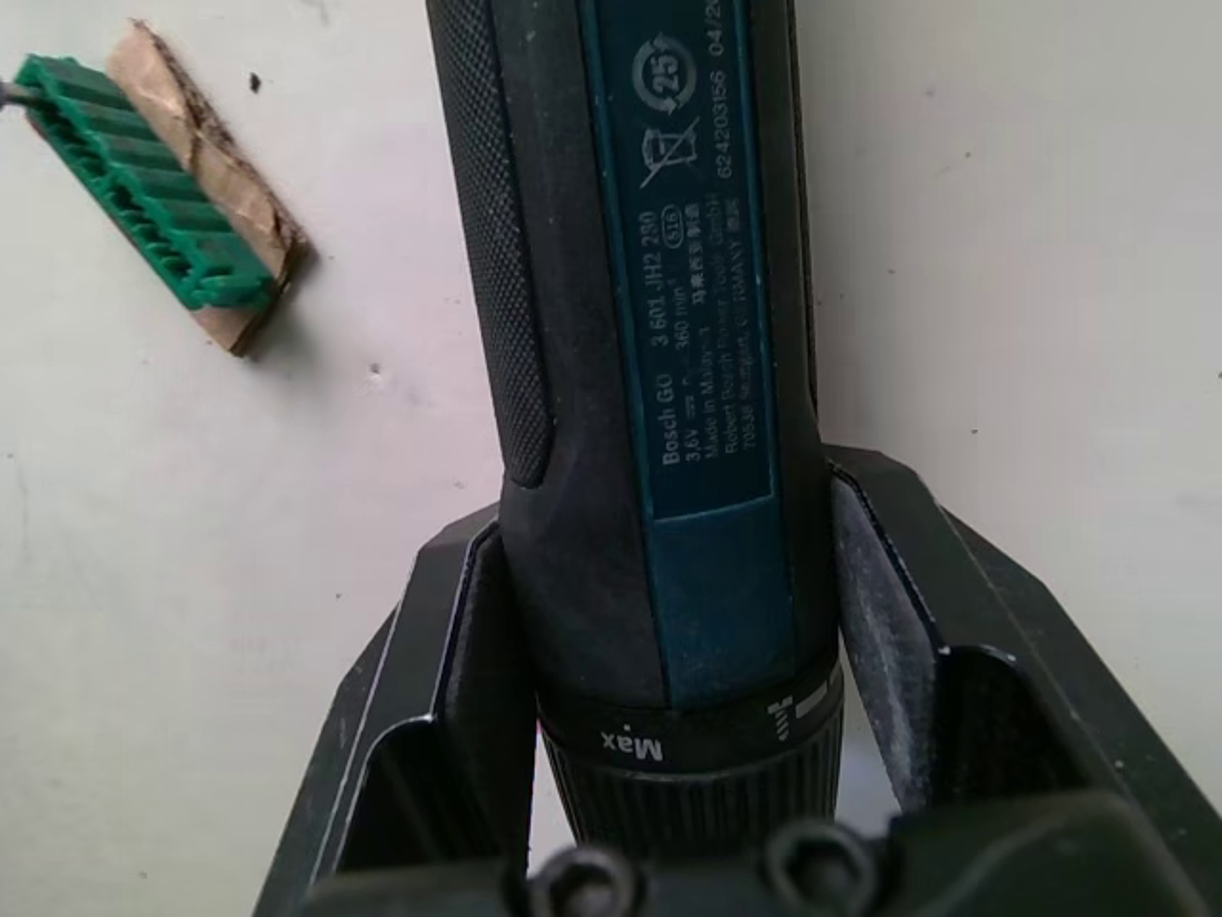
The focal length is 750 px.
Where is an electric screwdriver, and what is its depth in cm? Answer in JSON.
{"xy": [625, 132], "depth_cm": 6.4}
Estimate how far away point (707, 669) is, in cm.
7.6
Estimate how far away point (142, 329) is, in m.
0.12
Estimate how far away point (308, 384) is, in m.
0.12
